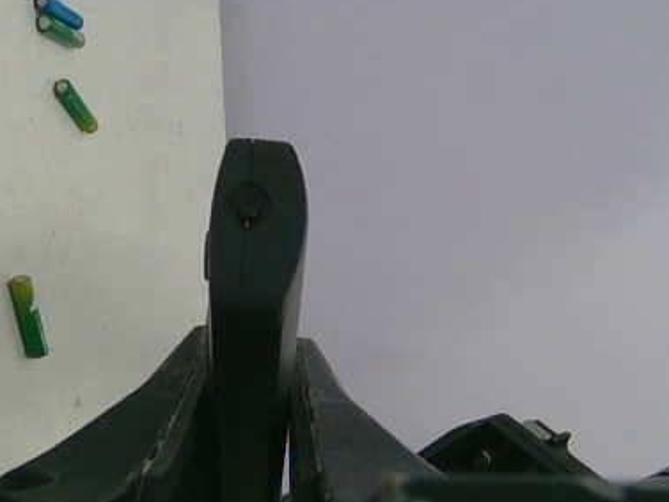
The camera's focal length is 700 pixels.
What is the depth value of point (121, 316)? Use m.
Answer: The camera is 0.478 metres from point (121, 316).
What is the depth value of point (511, 204)? Use m.
Answer: The camera is 0.822 metres from point (511, 204).
What is the depth value of point (336, 415)? Use m.
Answer: The camera is 0.096 metres from point (336, 415).
